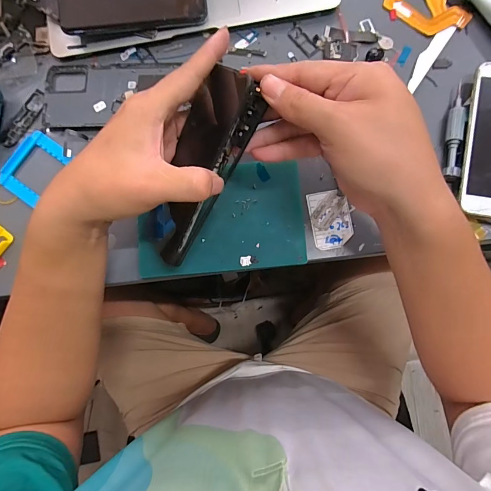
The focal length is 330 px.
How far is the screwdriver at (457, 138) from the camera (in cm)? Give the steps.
Edges: (460, 83), (449, 186)
Actual span parallel to the image plane ≈ 10.4 cm
Span in pixels = √((460 - 449)² + (186 - 83)²) = 104 px
Depth = focal length · actual span / span in pixels = 330 · 10.4 / 104 = 33.0 cm
